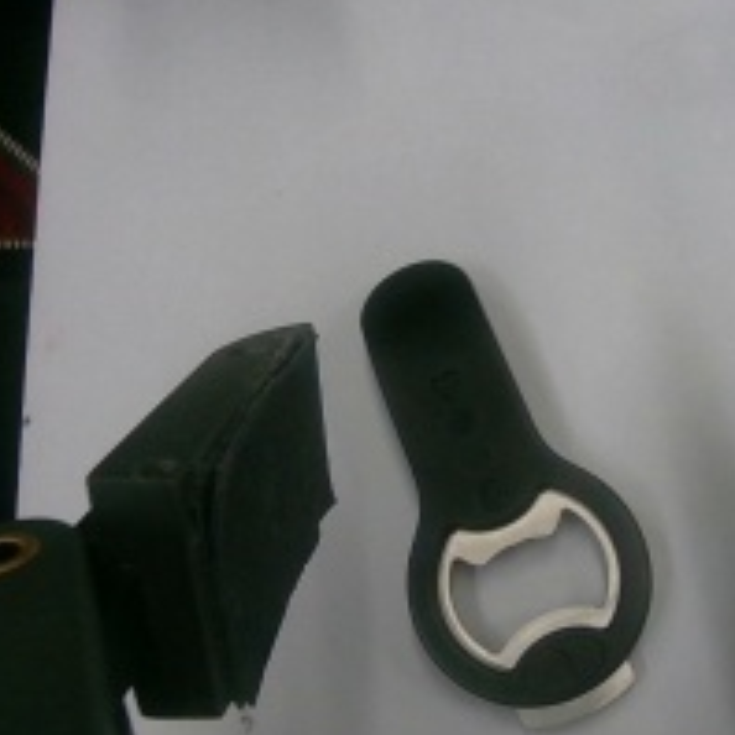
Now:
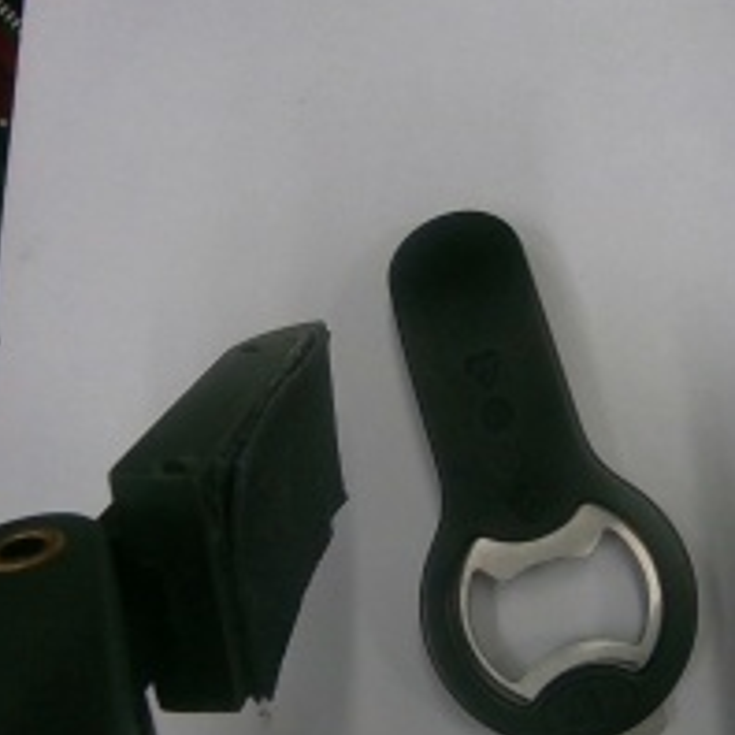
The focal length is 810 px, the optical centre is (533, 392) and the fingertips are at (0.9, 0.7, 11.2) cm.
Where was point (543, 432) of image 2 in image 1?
[501, 433]
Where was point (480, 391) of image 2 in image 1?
[445, 405]
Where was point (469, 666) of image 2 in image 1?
[456, 644]
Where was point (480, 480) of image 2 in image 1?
[450, 479]
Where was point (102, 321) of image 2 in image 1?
[119, 392]
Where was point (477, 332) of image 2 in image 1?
[438, 356]
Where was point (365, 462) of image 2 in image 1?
[352, 480]
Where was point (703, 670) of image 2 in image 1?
[672, 632]
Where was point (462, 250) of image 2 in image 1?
[422, 292]
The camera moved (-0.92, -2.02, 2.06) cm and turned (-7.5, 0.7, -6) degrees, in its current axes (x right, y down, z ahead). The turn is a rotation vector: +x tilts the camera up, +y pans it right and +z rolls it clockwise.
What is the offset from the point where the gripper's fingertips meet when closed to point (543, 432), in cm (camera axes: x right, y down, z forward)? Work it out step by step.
In image 1: (501, 433)
Lens distortion: small
With the camera's turn undone = (501, 433) rotated by (7.5, -0.7, 6) degrees = (492, 323)
Parallax in y = 323 - 432 = -109 px
Pixels from centre = 323 - 392 = -69 px
Depth = (focal length * move down - pixels from centre * move ahead) / parallax = (810 * (-2.02) - (-69) * 2.06) / (-109) = (-1636.2 - (-142.14)) / (-109) = -1494.06 / (-109) = 13.7 cm
Right of the camera = (x - centre x) * depth / focal length = (543 - 533) * 13.7 / 810 = 0.2 cm
Down from the camera = (y - centre y) * depth / focal length = (432 - 392) * 13.7 / 810 = 0.7 cm
From the fingertips = (right, down, depth) - fingertips = (0.2, 0.7, 13.7) - (0.9, 0.7, 11.2) = (-0.7, 0.0, 2.5) cm
If I closed now, would that point be between the fingertips? no
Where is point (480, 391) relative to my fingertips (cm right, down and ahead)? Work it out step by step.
In image 1: (445, 405)
Lens distortion: small
With the camera's turn undone = (445, 405) rotated by (7.5, -0.7, 6) degrees = (439, 289)
Parallax in y = 289 - 391 = -102 px
Pixels from centre = 289 - 392 = -103 px
Depth = (focal length * move down - pixels from centre * move ahead) / parallax = (810 * (-2.02) - (-103) * 2.06) / (-102) = (-1636.2 - (-212.18)) / (-102) = -1424.02 / (-102) = 14.0 cm
Right of the camera = (x - centre x) * depth / focal length = (480 - 533) * 14.0 / 810 = -0.9 cm
Down from the camera = (y - centre y) * depth / focal length = (391 - 392) * 14.0 / 810 = 0.0 cm
From the fingertips = (right, down, depth) - fingertips = (-0.9, 0.0, 14.0) - (0.9, 0.7, 11.2) = (-1.8, -0.7, 2.8) cm
If I closed now, would that point be between the fingertips? no
